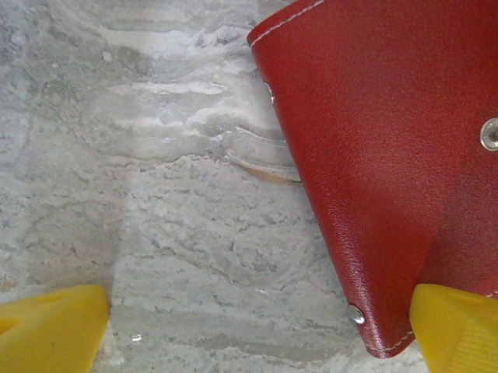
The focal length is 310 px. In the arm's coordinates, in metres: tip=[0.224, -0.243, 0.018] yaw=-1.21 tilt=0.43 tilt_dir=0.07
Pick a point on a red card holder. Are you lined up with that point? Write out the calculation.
Red card holder: at (383, 85)
Spot straight below the gripper: (254, 293)
Error right in the image ≈ 0.032 m
Error up in the image ≈ 0.062 m
Image right, in the arm's axes = (cos(yaw), sin(yaw)) = (cos(-1.21), sin(-1.21)) = (0.353, -0.936)
Image up, in the arm's axes = (-sin(yaw), cos(yaw)) = (0.936, 0.353)
Move = error right · image right + error up · image up = 0.032 · (0.353, -0.936) + 0.062 · (0.936, 0.353) = (0.069, -0.008) m
New position = tip + move = (0.224, -0.243) + (0.069, -0.008) = (0.293, -0.251) m
Distance to move = √(0.069² + (-0.008)²) = 0.069 m
Lined up (within 0.02 m)? 0.069 ≥ 0.02, so no
